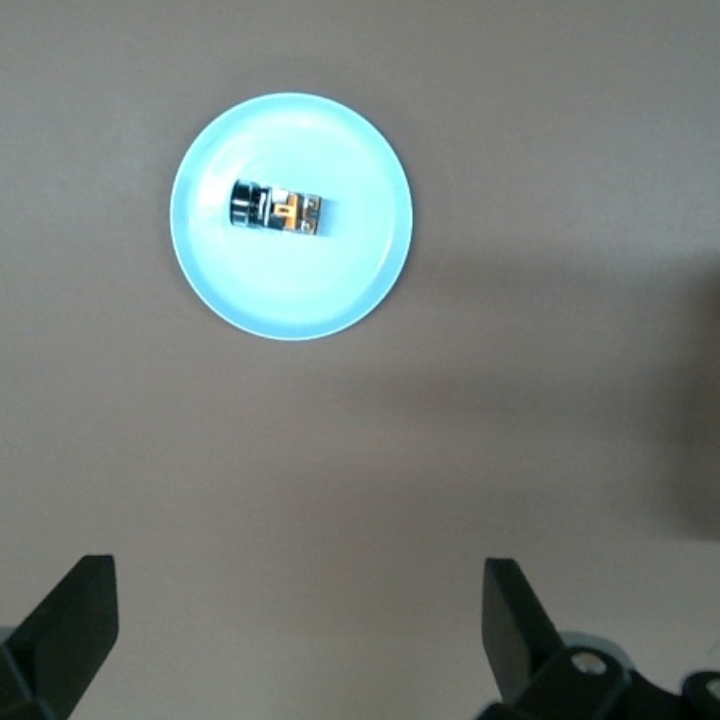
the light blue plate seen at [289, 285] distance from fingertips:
357 mm.
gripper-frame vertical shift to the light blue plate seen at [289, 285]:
Up: 89 mm.
